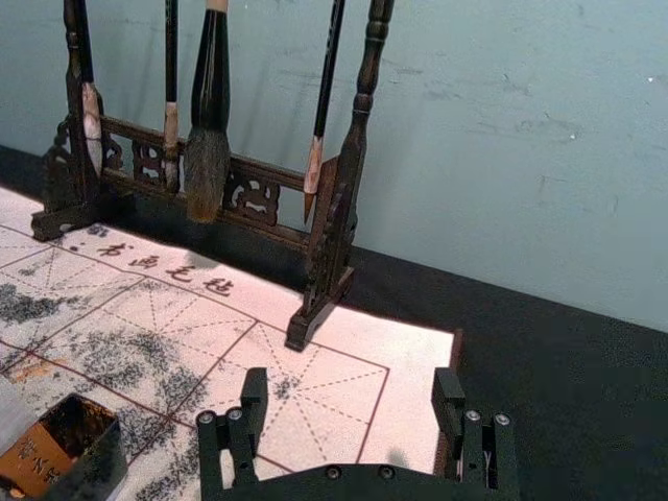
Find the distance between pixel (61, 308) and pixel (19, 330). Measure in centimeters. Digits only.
2.8
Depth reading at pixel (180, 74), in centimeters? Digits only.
43.1
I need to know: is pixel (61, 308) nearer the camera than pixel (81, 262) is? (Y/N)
Y
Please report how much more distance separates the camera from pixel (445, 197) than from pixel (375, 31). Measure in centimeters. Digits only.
16.0
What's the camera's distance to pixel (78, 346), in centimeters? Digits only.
25.2
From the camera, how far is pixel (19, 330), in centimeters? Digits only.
25.9
